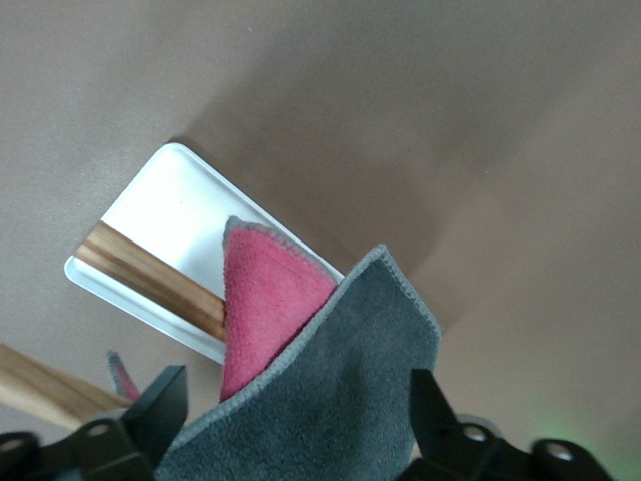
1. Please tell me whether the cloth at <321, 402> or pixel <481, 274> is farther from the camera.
Pixel <481, 274> is farther.
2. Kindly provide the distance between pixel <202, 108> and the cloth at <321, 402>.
About 165mm apart.
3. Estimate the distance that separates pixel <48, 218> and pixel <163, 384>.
About 145mm, straight-line.
